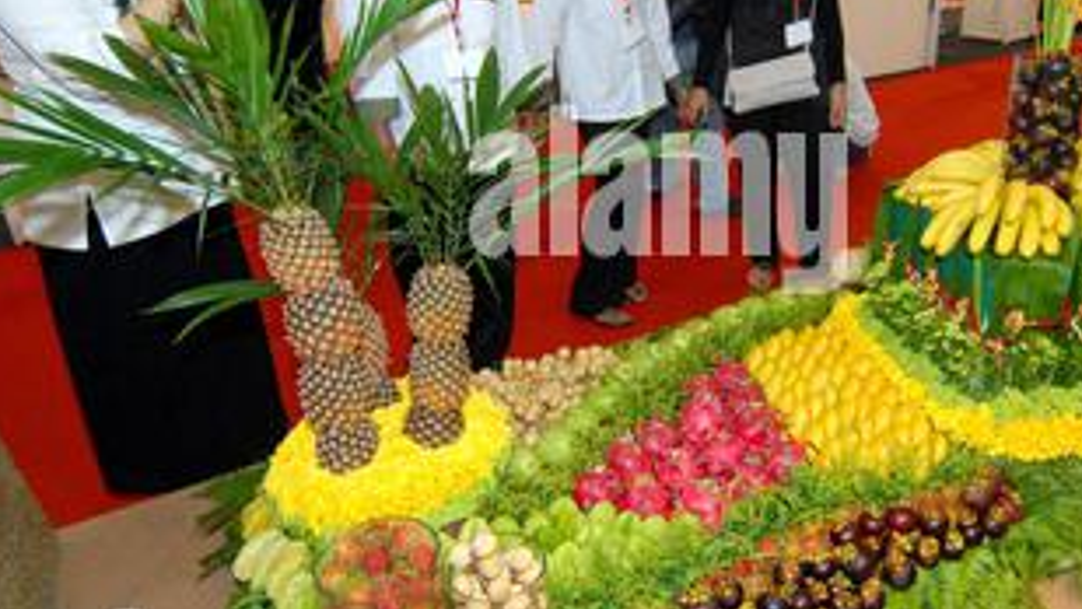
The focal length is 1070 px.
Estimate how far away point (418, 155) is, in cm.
164.8
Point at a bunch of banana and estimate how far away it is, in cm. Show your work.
Position in the image: (989, 204)
Endpoints: (908, 180), (1069, 232)
Apparent size = sqrt((1069 - 908)^2 + (232 - 180)^2) = 169 px
Actual size: about 31.2 cm
Depth = focal length * actual size / apparent size = 1070 * 31.2 / 169 = 197.5 cm
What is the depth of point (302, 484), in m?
1.67
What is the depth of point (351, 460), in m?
1.68
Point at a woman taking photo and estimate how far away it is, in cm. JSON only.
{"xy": [99, 225], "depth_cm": 224.1}
